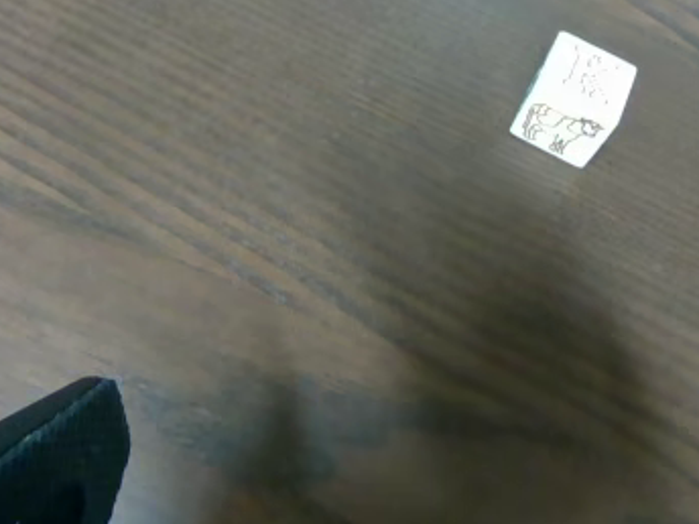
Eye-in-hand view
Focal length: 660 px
Input: The block at [576, 98] sideways from the fingers: how far, in centimetres?
Output: 5.2 cm to the right
Input: How far forward along the gripper's axis does the block at [576, 98] sit relative to the gripper's fingertips, in centimetres?
Output: 13.9 cm
